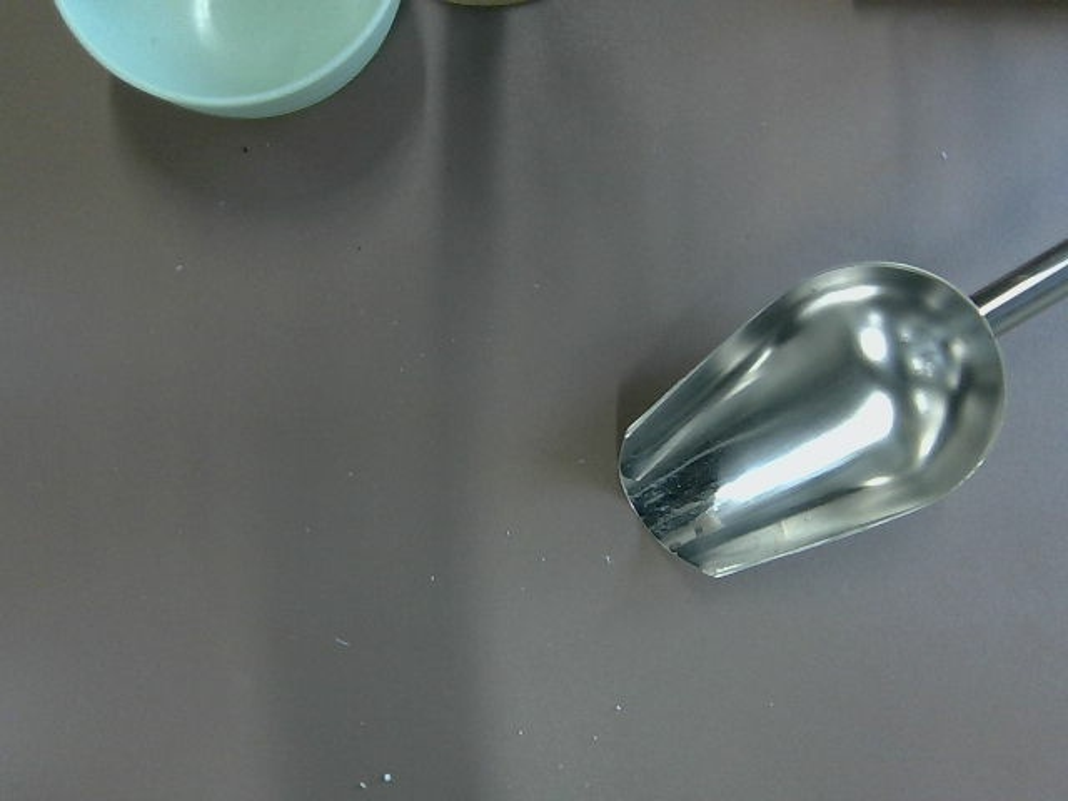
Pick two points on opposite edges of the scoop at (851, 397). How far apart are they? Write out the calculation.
Actual size ~ 15.4 cm
Endpoints: (621, 485), (997, 343)
Size in the image = sqrt((997 - 621)**2 + (485 - 343)**2) = 402 px
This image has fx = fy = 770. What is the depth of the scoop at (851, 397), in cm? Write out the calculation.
Distance from the camera = focal length * actual size / size in the image = 770 * 15.4 / 402 = 29.5 cm
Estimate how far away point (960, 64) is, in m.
0.331
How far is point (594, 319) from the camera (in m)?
0.331
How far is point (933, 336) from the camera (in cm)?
29.6
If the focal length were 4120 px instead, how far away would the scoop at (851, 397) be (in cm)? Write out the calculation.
Distance from the camera = focal length * actual size / size in the image = 4120 * 15.4 / 402 = 157.8 cm
